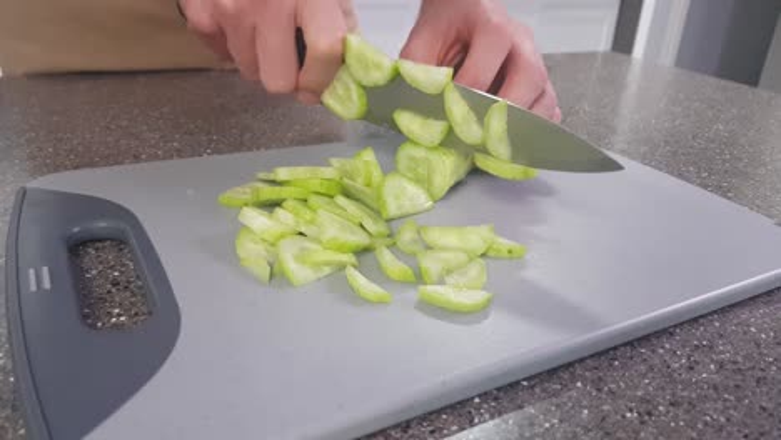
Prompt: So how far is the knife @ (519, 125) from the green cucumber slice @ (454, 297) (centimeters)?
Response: 14.7 cm

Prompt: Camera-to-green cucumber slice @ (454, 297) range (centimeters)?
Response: 50.2 cm

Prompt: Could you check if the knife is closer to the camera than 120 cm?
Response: Yes

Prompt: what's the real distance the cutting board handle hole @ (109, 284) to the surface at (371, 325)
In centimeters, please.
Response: 15.0 cm

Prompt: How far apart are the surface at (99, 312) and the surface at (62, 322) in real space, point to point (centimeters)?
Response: 3.0 cm

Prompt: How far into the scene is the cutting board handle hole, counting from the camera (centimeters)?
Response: 53.4 cm

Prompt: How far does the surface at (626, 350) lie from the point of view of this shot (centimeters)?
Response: 50.2 cm

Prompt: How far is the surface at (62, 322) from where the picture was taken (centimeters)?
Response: 48.1 cm

